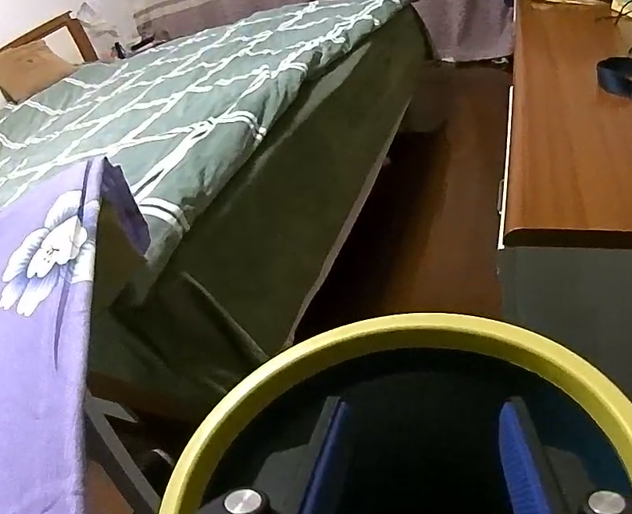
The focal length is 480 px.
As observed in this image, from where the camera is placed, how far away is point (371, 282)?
1.36 meters

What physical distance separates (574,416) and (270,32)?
174.1cm

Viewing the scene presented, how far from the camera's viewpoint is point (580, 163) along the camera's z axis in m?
0.53

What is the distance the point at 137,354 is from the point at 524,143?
2.115 feet

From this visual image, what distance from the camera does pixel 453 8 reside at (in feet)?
7.68

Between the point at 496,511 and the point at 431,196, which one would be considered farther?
the point at 431,196

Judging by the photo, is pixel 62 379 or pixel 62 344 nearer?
pixel 62 379

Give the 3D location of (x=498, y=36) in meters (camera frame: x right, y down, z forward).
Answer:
(0.945, -1.246, 2.324)

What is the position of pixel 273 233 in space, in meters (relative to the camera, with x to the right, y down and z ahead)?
(-0.079, -0.044, 0.896)

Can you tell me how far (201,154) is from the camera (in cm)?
81.6

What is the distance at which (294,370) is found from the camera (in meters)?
0.26

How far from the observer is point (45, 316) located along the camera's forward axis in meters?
0.28

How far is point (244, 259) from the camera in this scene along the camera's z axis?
81.8 cm

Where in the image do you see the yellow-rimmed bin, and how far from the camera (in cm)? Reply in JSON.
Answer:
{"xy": [240, 407], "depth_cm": 24.4}

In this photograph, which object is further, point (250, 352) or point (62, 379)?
point (250, 352)

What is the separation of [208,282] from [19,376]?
49.8cm

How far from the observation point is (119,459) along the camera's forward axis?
14.97 inches

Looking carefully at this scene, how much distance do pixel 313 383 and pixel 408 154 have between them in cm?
174.6
